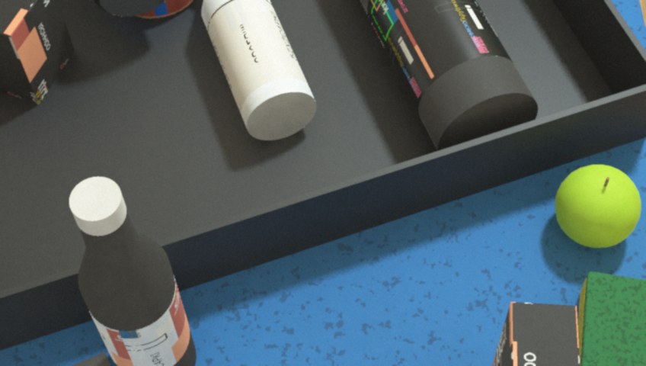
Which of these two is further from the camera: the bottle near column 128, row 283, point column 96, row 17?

Point column 96, row 17

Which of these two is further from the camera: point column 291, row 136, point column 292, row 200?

Point column 291, row 136

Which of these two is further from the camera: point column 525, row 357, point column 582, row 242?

Point column 582, row 242

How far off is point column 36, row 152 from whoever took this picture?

0.905 meters

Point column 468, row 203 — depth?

0.873 meters

